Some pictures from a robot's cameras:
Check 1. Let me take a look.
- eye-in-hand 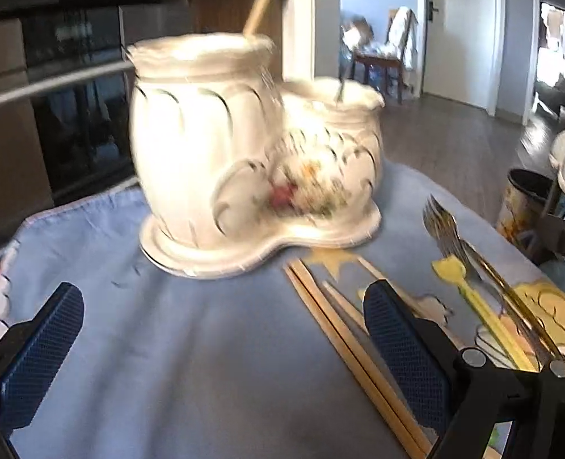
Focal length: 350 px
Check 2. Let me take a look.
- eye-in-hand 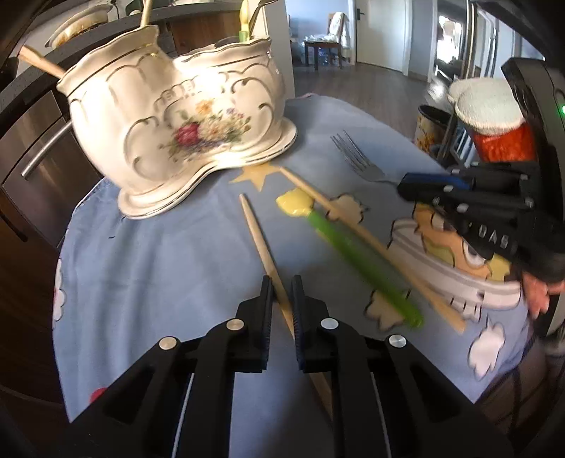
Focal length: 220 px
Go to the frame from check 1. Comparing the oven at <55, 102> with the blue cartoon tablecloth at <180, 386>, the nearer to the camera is the blue cartoon tablecloth.
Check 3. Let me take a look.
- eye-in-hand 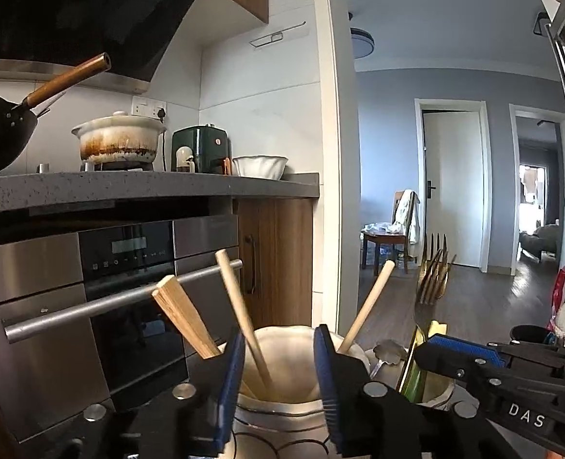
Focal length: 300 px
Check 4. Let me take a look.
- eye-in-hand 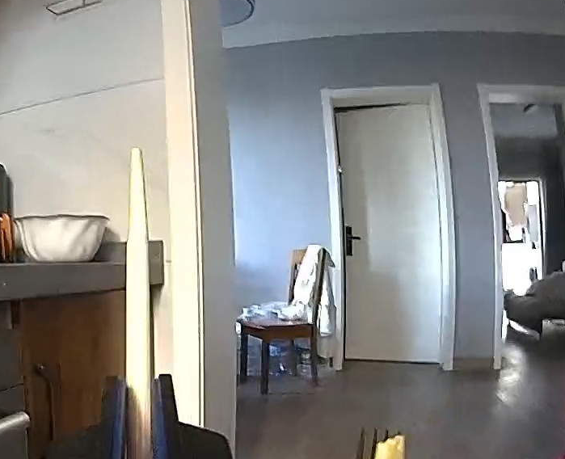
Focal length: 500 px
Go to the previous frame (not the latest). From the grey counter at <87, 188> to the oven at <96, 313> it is 17.6 cm.
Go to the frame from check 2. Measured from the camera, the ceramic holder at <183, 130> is 12.8 cm away.
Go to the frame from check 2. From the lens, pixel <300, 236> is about 14.8 cm away.
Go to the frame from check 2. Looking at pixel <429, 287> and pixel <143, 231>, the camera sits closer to pixel <429, 287>.
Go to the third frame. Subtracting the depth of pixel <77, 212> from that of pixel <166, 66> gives 65.7 cm.
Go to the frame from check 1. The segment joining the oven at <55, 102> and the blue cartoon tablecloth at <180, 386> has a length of 47.2 cm.
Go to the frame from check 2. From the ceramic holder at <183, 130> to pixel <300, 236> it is 11.0 cm.
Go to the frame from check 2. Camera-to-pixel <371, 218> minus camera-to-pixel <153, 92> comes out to 5.5 cm.
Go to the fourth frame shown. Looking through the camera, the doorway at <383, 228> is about 375.2 cm away.
